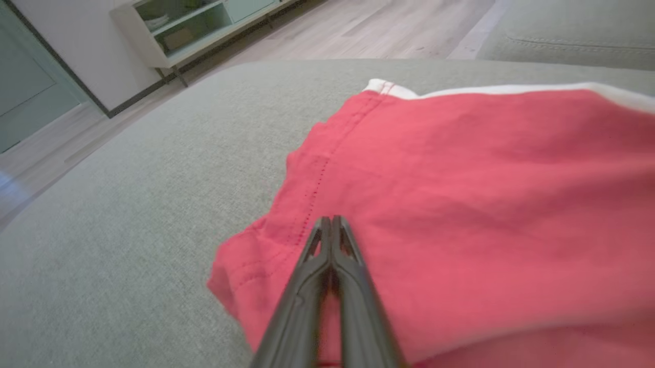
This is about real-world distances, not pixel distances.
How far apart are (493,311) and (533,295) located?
1.3 cm

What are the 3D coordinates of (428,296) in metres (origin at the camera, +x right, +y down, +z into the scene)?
(0.031, 0.028, 0.078)

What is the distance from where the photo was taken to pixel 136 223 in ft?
0.655

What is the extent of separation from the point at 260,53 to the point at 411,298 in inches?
76.91

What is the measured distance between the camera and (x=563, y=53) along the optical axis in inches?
11.70

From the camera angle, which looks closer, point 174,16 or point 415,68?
point 415,68

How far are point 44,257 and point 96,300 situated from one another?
0.396ft

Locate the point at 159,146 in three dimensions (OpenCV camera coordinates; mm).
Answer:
(-190, -66, 281)

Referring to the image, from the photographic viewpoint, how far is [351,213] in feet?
0.345

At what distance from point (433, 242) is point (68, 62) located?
2.156 meters

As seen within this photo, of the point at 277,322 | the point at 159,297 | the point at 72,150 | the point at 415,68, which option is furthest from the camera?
the point at 72,150

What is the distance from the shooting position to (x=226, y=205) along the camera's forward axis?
0.178m

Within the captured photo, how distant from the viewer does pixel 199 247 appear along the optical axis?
16.0 centimetres

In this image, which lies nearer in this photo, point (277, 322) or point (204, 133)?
point (277, 322)

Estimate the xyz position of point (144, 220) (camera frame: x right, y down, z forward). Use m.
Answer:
(-0.147, 0.012, 0.199)

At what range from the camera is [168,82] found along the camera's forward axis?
5.874ft

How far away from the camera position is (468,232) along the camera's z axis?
8.8 cm

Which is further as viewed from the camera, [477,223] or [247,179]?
[247,179]

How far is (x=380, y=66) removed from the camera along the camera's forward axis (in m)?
0.283

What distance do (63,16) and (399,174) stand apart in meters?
2.139

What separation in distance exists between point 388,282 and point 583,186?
7.4 centimetres

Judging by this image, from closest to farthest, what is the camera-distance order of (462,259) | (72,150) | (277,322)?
1. (277,322)
2. (462,259)
3. (72,150)

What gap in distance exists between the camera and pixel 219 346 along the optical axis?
117mm
